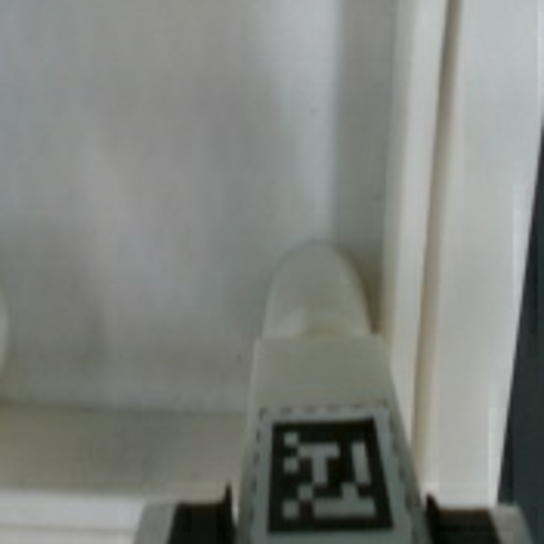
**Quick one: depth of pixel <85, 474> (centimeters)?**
14.7 centimeters

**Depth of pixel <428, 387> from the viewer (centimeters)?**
12.6 centimeters

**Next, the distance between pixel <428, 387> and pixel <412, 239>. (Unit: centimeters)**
2.4 centimeters

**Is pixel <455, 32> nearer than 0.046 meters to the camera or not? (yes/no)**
no

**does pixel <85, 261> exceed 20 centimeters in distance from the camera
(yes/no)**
no

